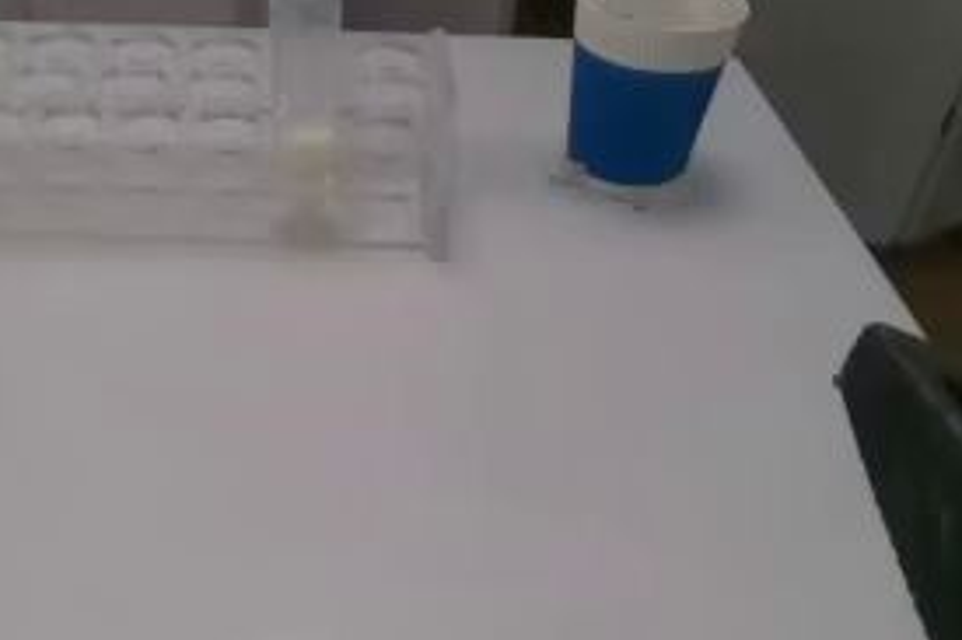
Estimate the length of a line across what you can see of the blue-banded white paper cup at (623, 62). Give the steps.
Physical span ~ 6.6 cm
Opposite edges: (575, 43), (711, 98)
Apparent span = sqrt((711 - 575)**2 + (98 - 43)**2) = 147 px
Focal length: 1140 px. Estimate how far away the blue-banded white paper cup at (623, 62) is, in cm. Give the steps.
Distance = focal length * physical span / apparent span = 1140 * 6.6 / 147 = 51.2 cm
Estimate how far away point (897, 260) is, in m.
1.714
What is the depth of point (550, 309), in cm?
47.9
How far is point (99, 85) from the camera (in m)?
0.481
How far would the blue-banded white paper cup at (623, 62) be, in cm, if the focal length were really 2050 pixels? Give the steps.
Distance = focal length * physical span / apparent span = 2050 * 6.6 / 147 = 92.0 cm
